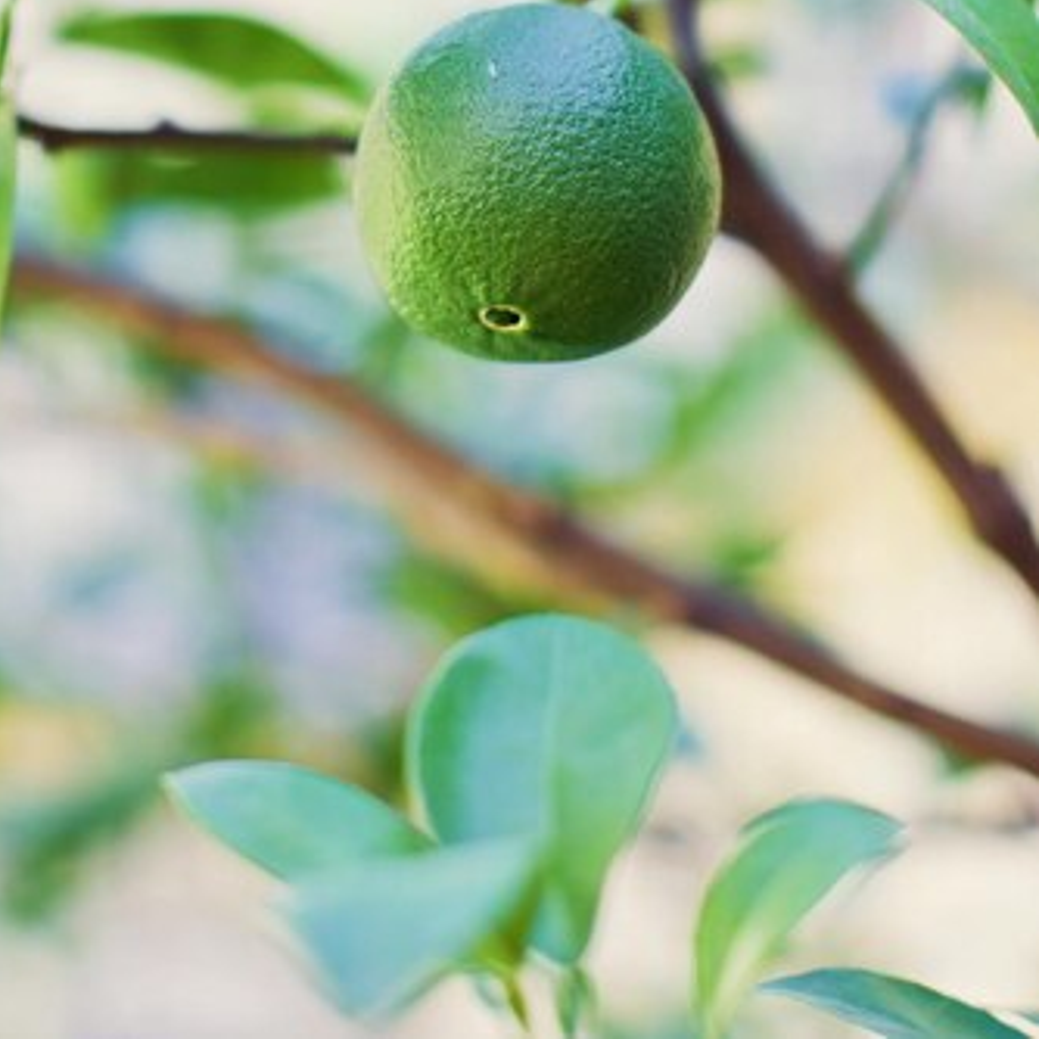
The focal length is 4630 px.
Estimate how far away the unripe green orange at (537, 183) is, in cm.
62.5
